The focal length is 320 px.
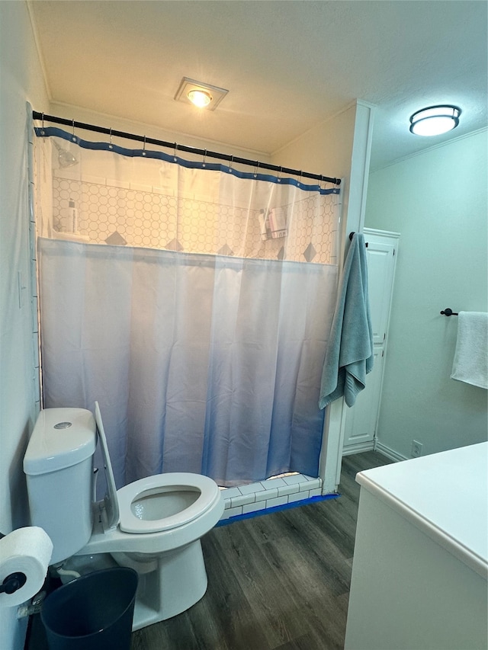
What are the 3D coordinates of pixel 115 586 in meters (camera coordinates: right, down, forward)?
(-0.47, 0.97, 1.19)

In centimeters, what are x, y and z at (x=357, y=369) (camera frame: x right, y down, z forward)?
(68, 26, 192)

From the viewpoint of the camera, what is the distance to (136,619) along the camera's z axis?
1.28m

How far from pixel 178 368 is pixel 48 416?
0.64m

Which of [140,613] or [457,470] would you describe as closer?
[457,470]

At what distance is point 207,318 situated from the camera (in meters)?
1.78

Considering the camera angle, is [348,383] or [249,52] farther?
[348,383]

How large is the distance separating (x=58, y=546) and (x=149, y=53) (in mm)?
2068

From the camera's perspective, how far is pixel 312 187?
1.89m

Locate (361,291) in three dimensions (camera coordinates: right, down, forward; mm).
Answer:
(685, -196, 1880)

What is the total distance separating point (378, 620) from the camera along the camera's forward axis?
891 mm

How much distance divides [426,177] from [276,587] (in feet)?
8.98

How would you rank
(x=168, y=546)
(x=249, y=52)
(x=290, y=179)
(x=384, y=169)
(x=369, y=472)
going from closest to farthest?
(x=369, y=472)
(x=168, y=546)
(x=249, y=52)
(x=290, y=179)
(x=384, y=169)

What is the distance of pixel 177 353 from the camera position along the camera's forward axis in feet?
5.69

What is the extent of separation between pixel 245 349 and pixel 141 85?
1.56m

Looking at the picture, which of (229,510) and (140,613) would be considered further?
(229,510)

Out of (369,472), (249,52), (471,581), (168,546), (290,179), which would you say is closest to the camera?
(471,581)

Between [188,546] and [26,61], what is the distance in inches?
81.6

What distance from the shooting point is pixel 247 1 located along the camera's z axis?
1188 mm

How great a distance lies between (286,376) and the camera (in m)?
2.04

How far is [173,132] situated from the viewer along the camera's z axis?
2.26 meters

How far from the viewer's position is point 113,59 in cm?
155

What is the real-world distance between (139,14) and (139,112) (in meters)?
0.81
